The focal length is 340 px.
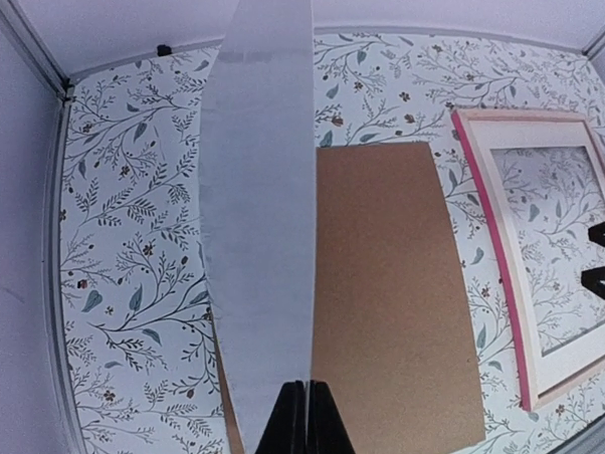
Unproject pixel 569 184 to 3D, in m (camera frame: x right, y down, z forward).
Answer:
(0.445, -0.070, 0.450)

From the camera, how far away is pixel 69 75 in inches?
17.74

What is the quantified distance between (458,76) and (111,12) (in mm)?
549

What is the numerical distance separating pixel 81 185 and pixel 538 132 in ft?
2.291

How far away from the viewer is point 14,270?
0.321 meters

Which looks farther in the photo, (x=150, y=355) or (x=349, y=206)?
(x=349, y=206)

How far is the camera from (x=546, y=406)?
0.350 metres

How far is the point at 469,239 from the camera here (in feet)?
1.341

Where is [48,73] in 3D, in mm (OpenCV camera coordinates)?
(-411, -246, 410)

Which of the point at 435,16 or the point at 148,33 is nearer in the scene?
the point at 148,33

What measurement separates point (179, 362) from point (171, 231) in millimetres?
151

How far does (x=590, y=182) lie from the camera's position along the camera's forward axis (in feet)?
1.501

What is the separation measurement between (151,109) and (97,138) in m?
0.087

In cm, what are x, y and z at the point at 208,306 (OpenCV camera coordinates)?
(-10.4, 8.8, 36.2)

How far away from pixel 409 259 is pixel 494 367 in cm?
18.4

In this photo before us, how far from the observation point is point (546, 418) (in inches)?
13.54

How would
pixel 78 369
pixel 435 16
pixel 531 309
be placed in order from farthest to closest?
pixel 435 16 > pixel 531 309 > pixel 78 369

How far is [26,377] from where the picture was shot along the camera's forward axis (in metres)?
0.291

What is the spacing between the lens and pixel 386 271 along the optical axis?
0.386 m

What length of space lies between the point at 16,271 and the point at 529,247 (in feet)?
2.249

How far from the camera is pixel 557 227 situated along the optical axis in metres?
0.425

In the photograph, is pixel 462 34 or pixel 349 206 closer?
pixel 349 206

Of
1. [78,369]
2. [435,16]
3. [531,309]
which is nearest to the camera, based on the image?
[78,369]
